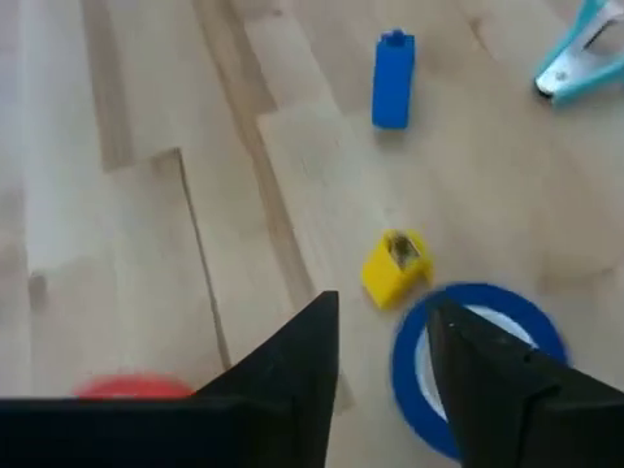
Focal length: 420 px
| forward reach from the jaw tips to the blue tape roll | 4 centimeters |
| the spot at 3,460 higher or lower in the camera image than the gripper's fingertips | Lower |
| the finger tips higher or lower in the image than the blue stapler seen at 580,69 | Lower |
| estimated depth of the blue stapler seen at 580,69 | 20 centimeters |
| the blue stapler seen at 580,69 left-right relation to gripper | Right |
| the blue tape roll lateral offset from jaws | 4 centimeters to the right |
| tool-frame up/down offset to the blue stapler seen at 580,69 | 6 centimeters up |
